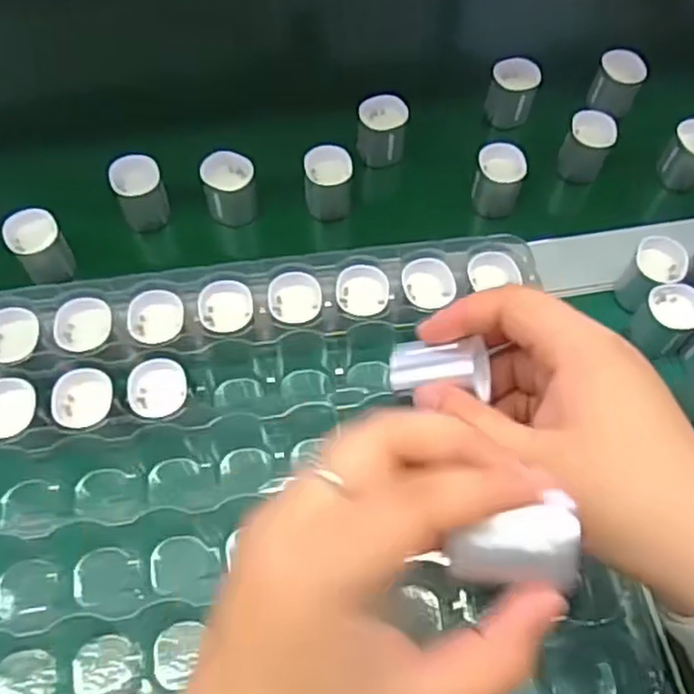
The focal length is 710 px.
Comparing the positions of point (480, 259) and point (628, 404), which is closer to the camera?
point (628, 404)

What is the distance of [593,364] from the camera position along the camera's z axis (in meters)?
0.258

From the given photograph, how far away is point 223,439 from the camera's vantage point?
374 millimetres

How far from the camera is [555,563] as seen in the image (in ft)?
0.667

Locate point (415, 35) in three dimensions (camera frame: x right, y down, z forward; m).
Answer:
(0.095, -0.430, 0.988)

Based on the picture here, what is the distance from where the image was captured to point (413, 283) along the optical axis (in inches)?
15.12

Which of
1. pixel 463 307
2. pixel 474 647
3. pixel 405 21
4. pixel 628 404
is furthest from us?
pixel 405 21

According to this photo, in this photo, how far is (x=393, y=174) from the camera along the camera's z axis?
3.558 ft

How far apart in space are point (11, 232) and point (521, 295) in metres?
0.290

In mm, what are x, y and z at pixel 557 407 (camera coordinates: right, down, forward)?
(77, 22, 258)

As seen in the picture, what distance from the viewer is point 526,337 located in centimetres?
27.0

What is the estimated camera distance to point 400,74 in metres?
1.019

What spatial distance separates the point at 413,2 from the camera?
0.964 meters

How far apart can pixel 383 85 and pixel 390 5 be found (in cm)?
10.5

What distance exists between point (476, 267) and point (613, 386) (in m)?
0.146

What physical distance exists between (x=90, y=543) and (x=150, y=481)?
4.1 cm

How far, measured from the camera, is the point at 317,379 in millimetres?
389

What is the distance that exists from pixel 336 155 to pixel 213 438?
7.32 inches

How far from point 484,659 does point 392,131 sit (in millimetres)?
340

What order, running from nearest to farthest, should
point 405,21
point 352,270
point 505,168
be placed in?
point 352,270 → point 505,168 → point 405,21

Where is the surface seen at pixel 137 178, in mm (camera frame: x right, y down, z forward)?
(-123, -99, 422)

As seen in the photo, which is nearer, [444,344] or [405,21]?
[444,344]

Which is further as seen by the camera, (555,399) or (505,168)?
(505,168)
